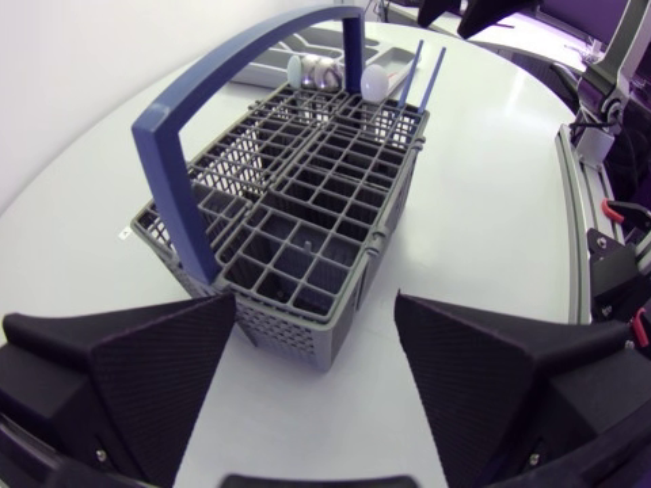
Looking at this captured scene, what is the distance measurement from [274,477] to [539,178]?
48.8 centimetres

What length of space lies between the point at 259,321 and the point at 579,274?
336 millimetres

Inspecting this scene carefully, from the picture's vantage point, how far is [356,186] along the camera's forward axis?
0.620 ft

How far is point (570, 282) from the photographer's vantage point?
0.271m

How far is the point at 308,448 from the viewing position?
200mm

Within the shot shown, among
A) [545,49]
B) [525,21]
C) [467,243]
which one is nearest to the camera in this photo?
[467,243]

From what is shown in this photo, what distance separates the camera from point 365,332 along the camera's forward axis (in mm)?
257

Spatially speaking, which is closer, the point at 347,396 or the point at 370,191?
the point at 370,191

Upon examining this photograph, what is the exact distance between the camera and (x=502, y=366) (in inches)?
1.80

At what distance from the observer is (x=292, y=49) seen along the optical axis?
2.043 feet

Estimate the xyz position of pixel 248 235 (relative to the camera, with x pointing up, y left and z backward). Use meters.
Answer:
(0.005, 0.042, -0.167)

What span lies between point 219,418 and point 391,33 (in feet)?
3.268

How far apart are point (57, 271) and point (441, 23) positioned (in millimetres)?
1354

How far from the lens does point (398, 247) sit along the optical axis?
1.012 feet

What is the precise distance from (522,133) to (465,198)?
0.245 metres

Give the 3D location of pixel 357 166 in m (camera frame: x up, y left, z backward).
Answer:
(0.055, -0.023, -0.211)

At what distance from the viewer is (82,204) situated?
1.166 ft

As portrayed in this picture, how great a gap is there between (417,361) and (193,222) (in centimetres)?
10.1

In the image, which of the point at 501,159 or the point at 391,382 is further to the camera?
the point at 501,159

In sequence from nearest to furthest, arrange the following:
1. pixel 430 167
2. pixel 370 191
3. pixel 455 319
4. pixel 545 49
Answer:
pixel 455 319 → pixel 370 191 → pixel 430 167 → pixel 545 49

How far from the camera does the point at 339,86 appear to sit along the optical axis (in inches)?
10.46

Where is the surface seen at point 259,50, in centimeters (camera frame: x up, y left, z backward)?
(8.6, 2.9, -11.5)

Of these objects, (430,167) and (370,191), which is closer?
(370,191)
